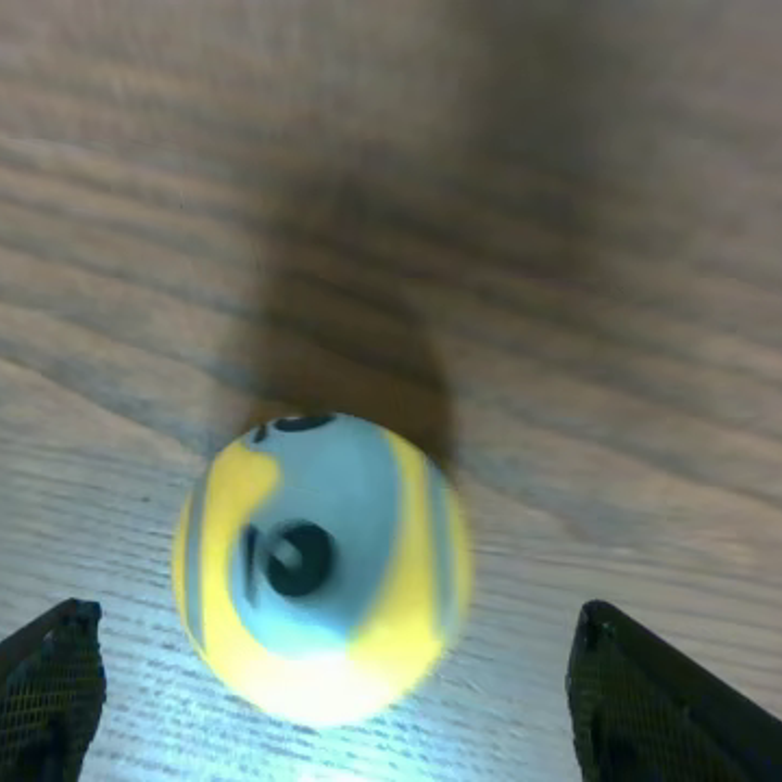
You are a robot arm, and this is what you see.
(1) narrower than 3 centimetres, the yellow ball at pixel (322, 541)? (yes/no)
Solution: no
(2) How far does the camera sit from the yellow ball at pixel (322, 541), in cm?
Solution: 11.8 centimetres
